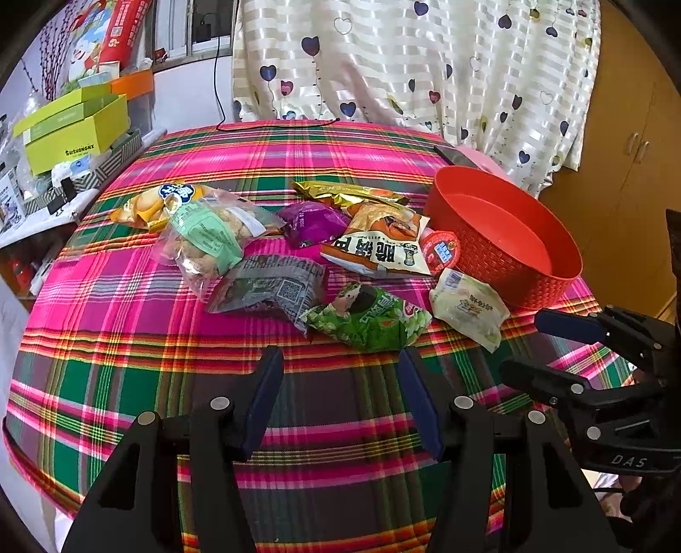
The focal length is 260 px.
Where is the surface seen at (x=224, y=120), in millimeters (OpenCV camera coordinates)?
(-342, -495, 614)

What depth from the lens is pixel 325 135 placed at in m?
0.482

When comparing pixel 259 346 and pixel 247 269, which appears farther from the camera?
pixel 247 269

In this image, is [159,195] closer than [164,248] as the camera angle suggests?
No

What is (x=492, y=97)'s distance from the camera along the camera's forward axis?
58.6 centimetres

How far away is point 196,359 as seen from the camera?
0.160 metres

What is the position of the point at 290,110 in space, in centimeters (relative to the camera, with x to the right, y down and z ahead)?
(-13.3, -47.8, 59.1)

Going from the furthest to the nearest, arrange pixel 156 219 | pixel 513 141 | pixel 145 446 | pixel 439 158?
pixel 513 141, pixel 439 158, pixel 156 219, pixel 145 446

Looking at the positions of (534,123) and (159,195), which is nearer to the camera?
(159,195)

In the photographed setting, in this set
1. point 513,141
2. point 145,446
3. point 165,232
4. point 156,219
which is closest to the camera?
point 145,446

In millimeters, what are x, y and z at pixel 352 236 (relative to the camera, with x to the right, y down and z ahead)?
(10, -39, 202)

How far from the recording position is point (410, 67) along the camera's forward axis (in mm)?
532

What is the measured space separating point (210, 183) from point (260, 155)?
0.113 meters

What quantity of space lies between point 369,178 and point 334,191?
12.9cm

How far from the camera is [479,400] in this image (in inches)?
6.31

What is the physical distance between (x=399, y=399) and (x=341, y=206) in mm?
189

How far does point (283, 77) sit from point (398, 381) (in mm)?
754

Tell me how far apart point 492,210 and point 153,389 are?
1.486ft

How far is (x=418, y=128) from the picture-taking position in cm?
64.1

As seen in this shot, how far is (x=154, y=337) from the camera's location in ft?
0.539

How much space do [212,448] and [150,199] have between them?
24.5 cm

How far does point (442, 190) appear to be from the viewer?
1.052 feet

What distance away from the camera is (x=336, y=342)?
0.603 ft
